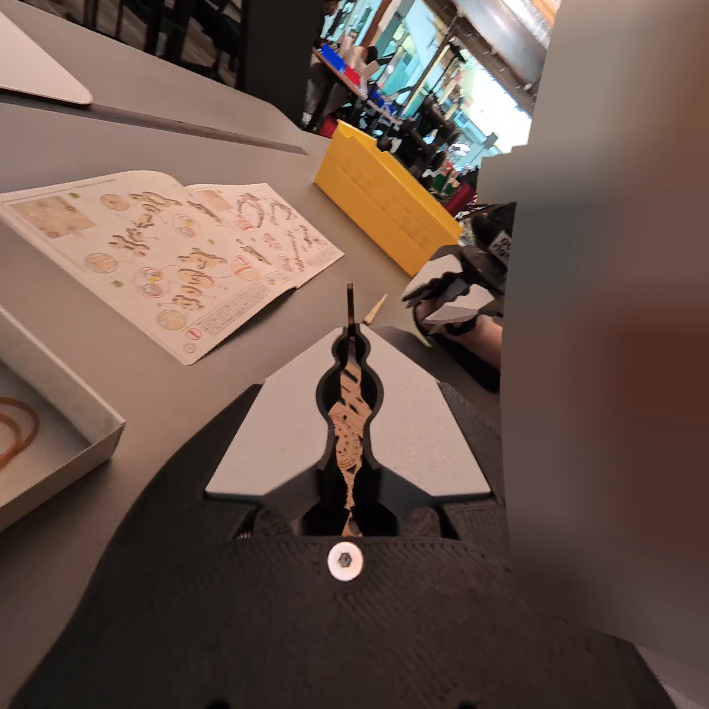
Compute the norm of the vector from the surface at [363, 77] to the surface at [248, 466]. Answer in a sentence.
The direct distance between the surface at [363, 77] and the surface at [248, 466] works out to 519.0 centimeters.
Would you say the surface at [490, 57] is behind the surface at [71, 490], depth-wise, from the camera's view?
yep
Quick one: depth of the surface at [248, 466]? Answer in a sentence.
The range from the camera to the surface at [248, 466] is 7.0 centimeters.
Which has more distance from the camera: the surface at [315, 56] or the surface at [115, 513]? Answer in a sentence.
Between the surface at [115, 513] and the surface at [315, 56], the greater distance from the camera belongs to the surface at [315, 56].
